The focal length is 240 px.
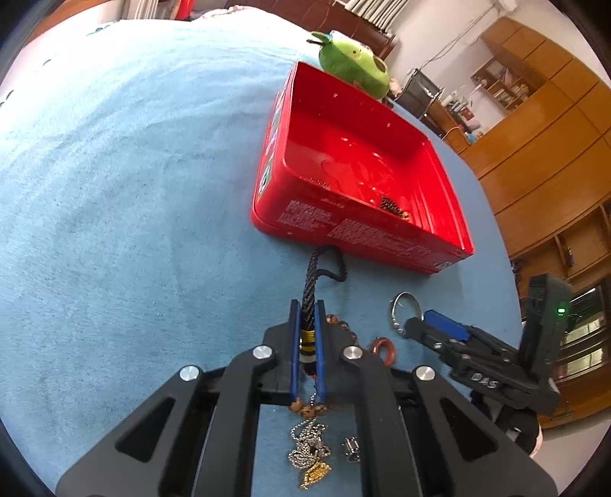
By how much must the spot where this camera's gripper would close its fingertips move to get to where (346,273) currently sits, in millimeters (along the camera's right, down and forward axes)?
(36, -15, 80)

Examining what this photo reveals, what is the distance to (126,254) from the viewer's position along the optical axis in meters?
0.126

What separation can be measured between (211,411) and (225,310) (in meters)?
0.092

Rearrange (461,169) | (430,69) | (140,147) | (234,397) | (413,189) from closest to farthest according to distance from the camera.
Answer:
(234,397) → (140,147) → (413,189) → (461,169) → (430,69)

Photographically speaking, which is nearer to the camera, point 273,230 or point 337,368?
point 337,368

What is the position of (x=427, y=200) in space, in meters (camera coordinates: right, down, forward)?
(0.186, -0.078, 0.322)

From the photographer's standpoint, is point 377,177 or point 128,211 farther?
point 377,177

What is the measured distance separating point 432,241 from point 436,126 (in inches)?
92.61

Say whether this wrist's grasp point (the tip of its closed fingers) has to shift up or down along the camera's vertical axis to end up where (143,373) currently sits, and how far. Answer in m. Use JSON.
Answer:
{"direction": "down", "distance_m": 0.040}

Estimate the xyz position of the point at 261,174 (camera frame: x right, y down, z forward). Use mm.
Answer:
(-37, -64, 185)

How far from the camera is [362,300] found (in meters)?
0.209

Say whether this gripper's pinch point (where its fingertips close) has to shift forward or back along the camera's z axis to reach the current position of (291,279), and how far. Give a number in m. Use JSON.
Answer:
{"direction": "forward", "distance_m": 0.052}

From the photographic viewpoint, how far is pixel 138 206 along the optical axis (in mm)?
141

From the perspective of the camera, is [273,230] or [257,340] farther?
[273,230]

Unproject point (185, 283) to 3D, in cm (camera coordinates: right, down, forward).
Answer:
(-8.1, 2.1, 14.1)

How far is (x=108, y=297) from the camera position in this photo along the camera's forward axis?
0.358 ft

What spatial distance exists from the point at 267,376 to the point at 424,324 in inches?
6.31

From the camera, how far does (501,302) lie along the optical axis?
1.383 ft

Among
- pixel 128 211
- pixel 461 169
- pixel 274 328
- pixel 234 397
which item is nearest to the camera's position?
pixel 234 397

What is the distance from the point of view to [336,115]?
0.308 meters

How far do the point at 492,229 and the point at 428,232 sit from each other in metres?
0.630

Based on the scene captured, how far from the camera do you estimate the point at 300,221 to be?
17.5 centimetres

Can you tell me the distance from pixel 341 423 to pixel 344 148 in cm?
31.9

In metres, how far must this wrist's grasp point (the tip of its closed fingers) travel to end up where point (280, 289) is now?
0.048

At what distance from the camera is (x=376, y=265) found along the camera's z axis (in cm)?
23.6

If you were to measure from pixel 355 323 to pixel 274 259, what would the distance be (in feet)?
0.292

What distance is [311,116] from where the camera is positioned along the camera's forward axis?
30.0 centimetres
